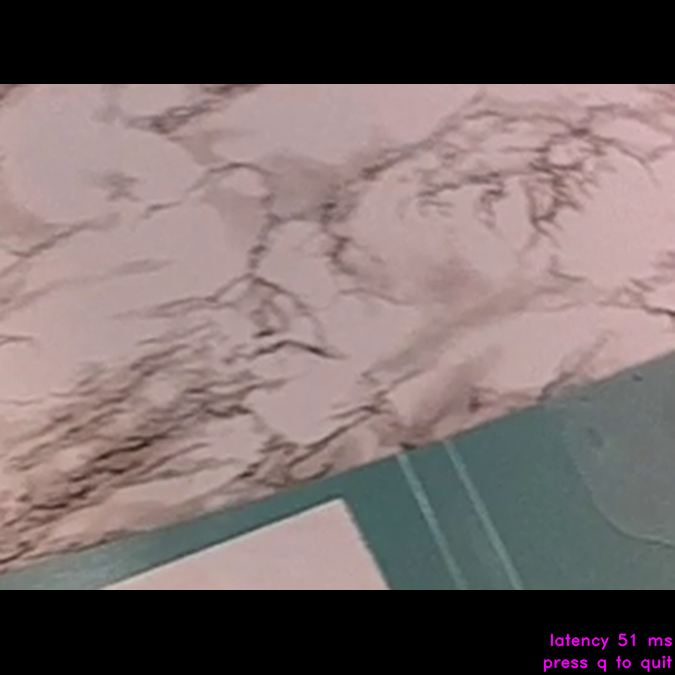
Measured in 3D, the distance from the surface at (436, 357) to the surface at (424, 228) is 65 mm.
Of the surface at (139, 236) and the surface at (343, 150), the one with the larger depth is the surface at (343, 150).
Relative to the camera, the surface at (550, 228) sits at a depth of 390 mm.
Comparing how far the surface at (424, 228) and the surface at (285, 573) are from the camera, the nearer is the surface at (285, 573).
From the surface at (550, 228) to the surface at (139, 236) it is 186 mm.
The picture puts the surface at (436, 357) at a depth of 336 mm.
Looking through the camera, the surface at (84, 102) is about 368 mm away.
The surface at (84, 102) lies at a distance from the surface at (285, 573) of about 229 mm.
